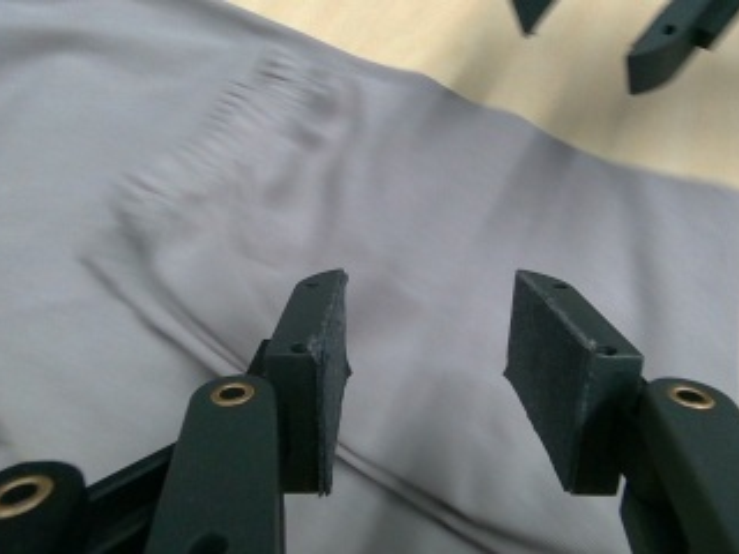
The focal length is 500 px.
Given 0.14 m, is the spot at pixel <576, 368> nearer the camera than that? yes
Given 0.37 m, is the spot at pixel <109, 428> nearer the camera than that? yes
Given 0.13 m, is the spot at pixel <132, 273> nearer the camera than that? no
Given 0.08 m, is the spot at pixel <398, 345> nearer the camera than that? no
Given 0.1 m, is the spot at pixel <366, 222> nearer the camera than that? no
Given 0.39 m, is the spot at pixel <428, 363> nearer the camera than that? yes
